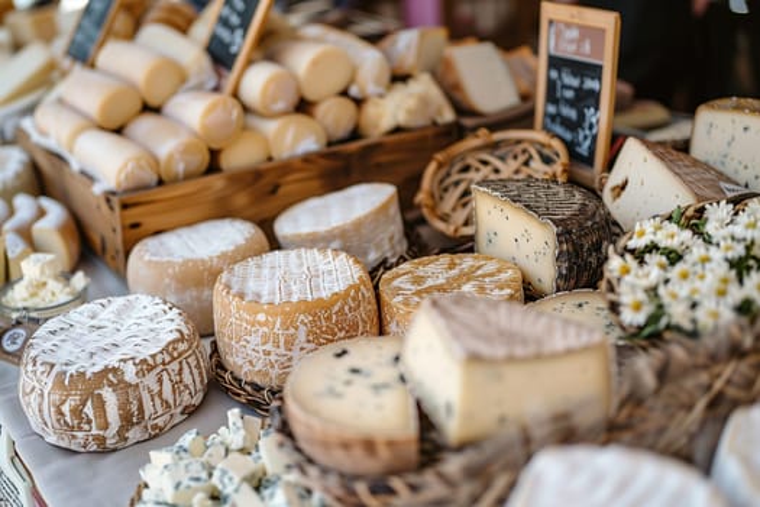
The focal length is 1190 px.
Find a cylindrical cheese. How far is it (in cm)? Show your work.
Pixel: (142, 70)
Edge pixels: (100, 49), (178, 89)
Size in pixels = √((178 - 100)² + (89 - 49)²) = 88 px
Actual size ≈ 9.3 cm
Depth = focal length · actual size / size in pixels = 1190 · 9.3 / 88 = 125.8 cm
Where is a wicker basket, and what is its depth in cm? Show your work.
Pixel: (484, 165)
Edge pixels: (417, 204), (558, 138)
Size in pixels = √((558 - 417)² + (204 - 138)²) = 156 px
Actual size ≈ 15.7 cm
Depth = focal length · actual size / size in pixels = 1190 · 15.7 / 156 = 119.8 cm
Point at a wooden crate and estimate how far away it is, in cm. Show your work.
Pixel: (232, 190)
Edge pixels: (49, 194), (453, 138)
Size in pixels = √((453 - 49)² + (194 - 138)²) = 408 px
Actual size ≈ 42.3 cm
Depth = focal length · actual size / size in pixels = 1190 · 42.3 / 408 = 123.4 cm
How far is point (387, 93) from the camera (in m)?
1.29
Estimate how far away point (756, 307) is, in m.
0.83
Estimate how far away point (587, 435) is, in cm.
78.3
